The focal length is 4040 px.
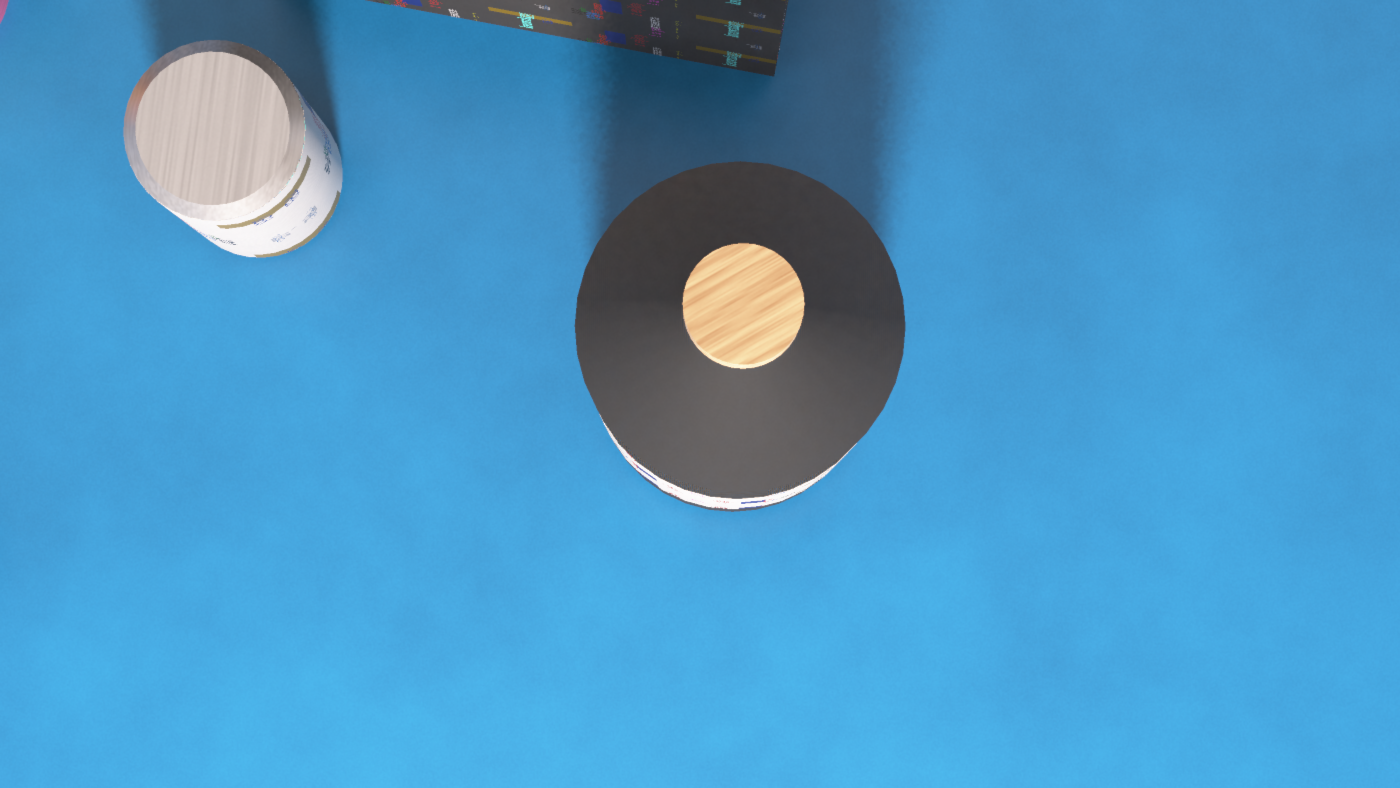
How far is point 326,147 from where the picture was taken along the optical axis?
124.9 centimetres

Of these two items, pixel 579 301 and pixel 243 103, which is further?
pixel 243 103

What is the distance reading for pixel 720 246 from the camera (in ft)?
3.36

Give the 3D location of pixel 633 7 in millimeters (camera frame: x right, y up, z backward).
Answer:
(-20, 116, -1214)

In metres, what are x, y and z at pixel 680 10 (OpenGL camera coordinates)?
(-0.006, 0.114, -1.202)

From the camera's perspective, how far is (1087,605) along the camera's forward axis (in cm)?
130.2

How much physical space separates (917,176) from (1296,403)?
0.14 meters

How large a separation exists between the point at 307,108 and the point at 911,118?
0.21m

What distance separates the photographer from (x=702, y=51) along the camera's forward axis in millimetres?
1282

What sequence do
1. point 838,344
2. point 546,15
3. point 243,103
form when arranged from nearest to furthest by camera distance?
point 838,344 < point 243,103 < point 546,15

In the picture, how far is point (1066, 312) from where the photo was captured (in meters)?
1.31

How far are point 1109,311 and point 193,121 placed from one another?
0.31 meters

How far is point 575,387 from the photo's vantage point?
1.30 metres

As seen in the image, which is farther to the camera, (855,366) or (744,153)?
(744,153)

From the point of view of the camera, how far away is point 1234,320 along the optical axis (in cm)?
130.7

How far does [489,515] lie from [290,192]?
156 millimetres

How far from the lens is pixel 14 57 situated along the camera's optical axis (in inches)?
51.61
